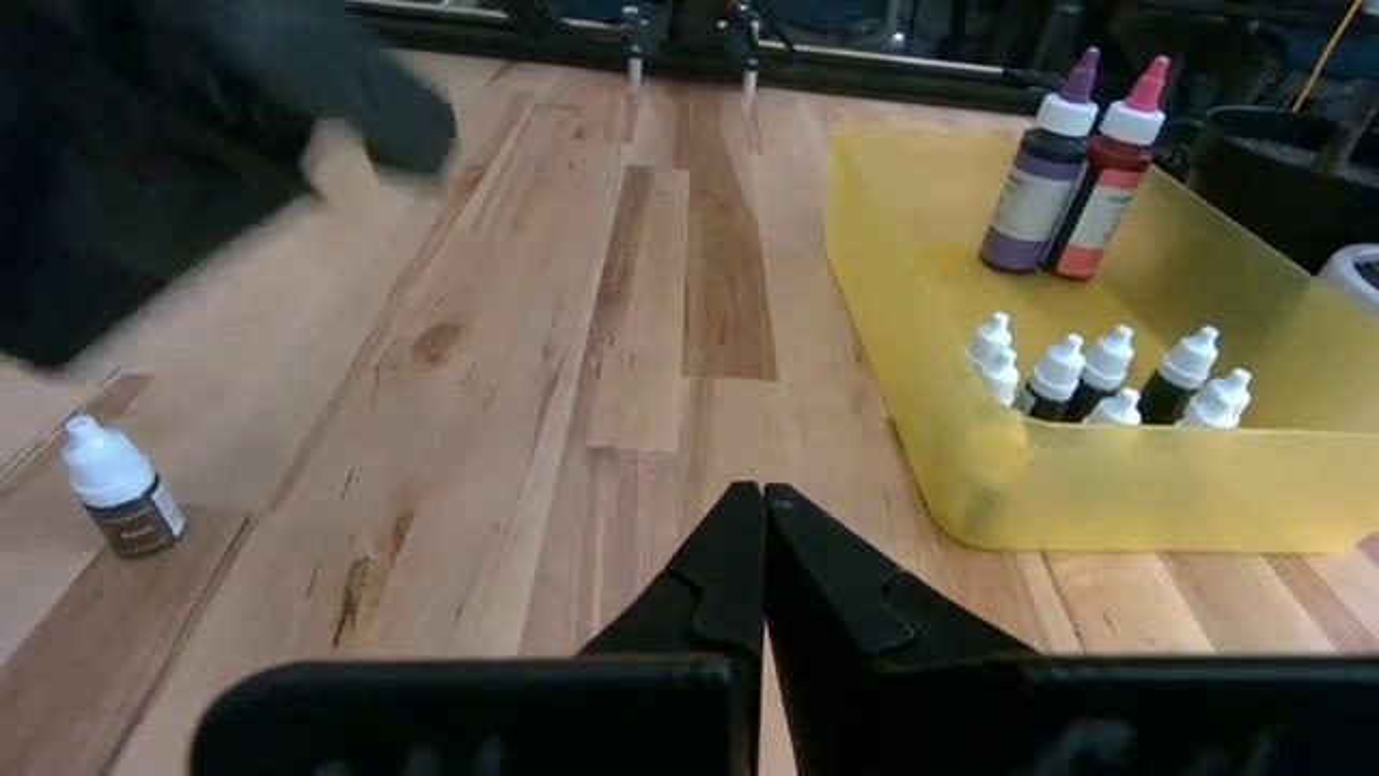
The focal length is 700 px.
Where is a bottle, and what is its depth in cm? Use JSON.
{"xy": [117, 483], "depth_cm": 19.5}
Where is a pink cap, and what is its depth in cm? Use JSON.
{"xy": [1147, 93], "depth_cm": 36.5}
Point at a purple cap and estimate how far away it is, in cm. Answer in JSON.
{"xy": [1074, 93], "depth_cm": 35.9}
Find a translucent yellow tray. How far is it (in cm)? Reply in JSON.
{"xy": [1031, 483], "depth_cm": 22.6}
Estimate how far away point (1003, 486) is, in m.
0.229
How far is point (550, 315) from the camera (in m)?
0.337
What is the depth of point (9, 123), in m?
0.144
